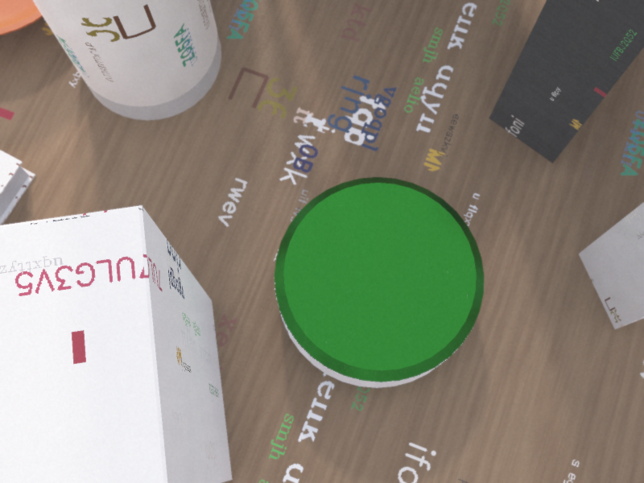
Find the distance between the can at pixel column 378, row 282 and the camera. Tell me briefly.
Estimated at 308 mm.

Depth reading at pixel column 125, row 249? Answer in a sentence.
I'd say 206 mm.

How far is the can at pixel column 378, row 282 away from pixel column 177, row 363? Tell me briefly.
About 104 mm.

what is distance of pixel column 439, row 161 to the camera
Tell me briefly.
About 359 mm.

